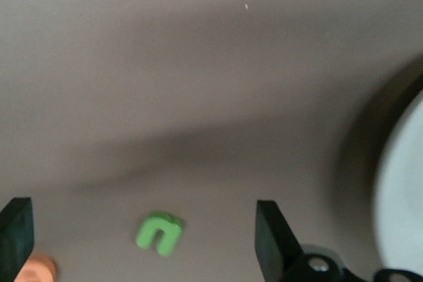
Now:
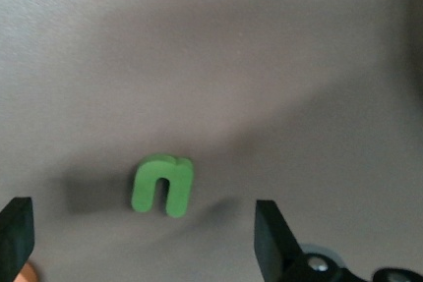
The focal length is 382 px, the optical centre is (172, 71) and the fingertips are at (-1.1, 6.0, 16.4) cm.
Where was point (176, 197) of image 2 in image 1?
[167, 243]
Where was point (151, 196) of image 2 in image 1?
[150, 239]
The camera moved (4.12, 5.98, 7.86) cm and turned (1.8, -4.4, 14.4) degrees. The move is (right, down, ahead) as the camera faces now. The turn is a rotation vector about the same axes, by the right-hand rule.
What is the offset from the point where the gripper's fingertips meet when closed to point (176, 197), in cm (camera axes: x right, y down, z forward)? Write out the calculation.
Same point in image 1: (167, 243)
Lens distortion: small
Without the rotation = (167, 243) rotated by (-1.8, 4.4, -14.4) degrees = (242, 251)
Disparity in x = 242 - 176 = 66 px
Pixels from centre = 242 - 172 = 70 px
Depth = (focal length * move right - pixels from centre * move ahead) / disparity = (382 * 4.12 - 70 * 7.86) / 66 = (1573.84 - 550.2) / 66 = 1023.64 / 66 = 15.5 cm
Right of the camera = (x - centre x) * depth / focal length = (176 - 172) * 15.5 / 382 = 0.2 cm
Down from the camera = (y - centre y) * depth / focal length = (197 - 71) * 15.5 / 382 = 5.1 cm
Offset = (right, down, depth) - fingertips = (0.2, 5.1, 15.5) - (-1.1, 6.0, 16.4) = (1.3, -0.9, -0.9) cm
Would the fingertips close on that exact spot? yes
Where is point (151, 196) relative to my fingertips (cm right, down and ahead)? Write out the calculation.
Same point in image 1: (150, 239)
Lens distortion: small
Without the rotation = (150, 239) rotated by (-1.8, 4.4, -14.4) degrees = (224, 250)
Disparity in x = 224 - 151 = 73 px
Pixels from centre = 224 - 172 = 52 px
Depth = (focal length * move right - pixels from centre * move ahead) / disparity = (382 * 4.12 - 52 * 7.86) / 73 = (1573.84 - 408.72) / 73 = 1165.12 / 73 = 16.0 cm
Right of the camera = (x - centre x) * depth / focal length = (151 - 172) * 16.0 / 382 = -0.9 cm
Down from the camera = (y - centre y) * depth / focal length = (196 - 71) * 16.0 / 382 = 5.2 cm
Offset = (right, down, depth) - fingertips = (-0.9, 5.2, 16.0) - (-1.1, 6.0, 16.4) = (0.2, -0.8, -0.4) cm
Would the fingertips close on that exact spot? yes
